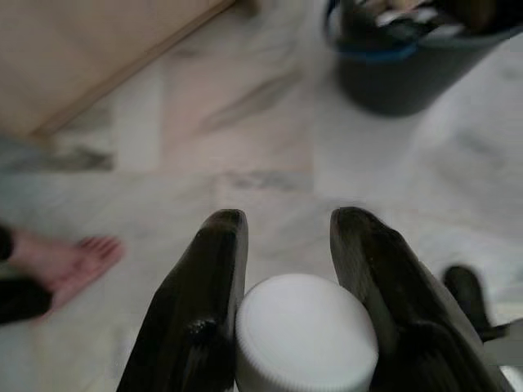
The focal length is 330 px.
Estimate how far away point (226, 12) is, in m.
0.832
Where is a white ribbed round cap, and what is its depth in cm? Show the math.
Pixel: (306, 335)
Edge pixels: (236, 332), (374, 332)
Span in pixels = 374 − 236 = 138 px
Actual span ≈ 2.6 cm
Depth = focal length × actual span ÷ span in pixels = 330 × 2.6 ÷ 138 = 6.2 cm
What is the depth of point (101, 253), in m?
0.705
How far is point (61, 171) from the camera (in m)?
0.802
